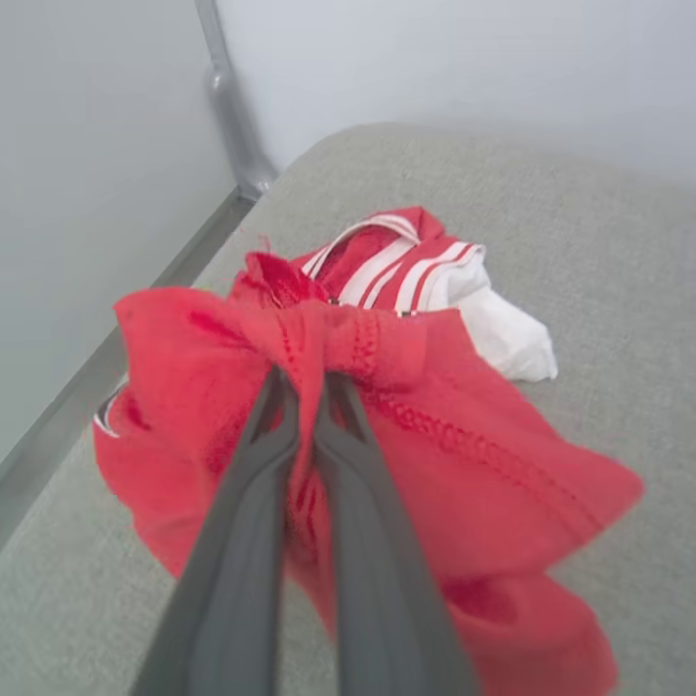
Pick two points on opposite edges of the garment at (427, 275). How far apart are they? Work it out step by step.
Actual size: about 13.0 cm
Opposite edges: (338, 235), (547, 330)
Size in pixels = sqrt((547 - 338)^2 + (330 - 235)^2) = 230 px
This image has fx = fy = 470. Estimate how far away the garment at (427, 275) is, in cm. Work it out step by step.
Distance = focal length * actual size / size in pixels = 470 * 13.0 / 230 = 26.6 cm
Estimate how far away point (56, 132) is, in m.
0.451
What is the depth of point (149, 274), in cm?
63.8
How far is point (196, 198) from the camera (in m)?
0.661
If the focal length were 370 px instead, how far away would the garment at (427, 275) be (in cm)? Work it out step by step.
Distance = focal length * actual size / size in pixels = 370 * 13.0 / 230 = 20.9 cm
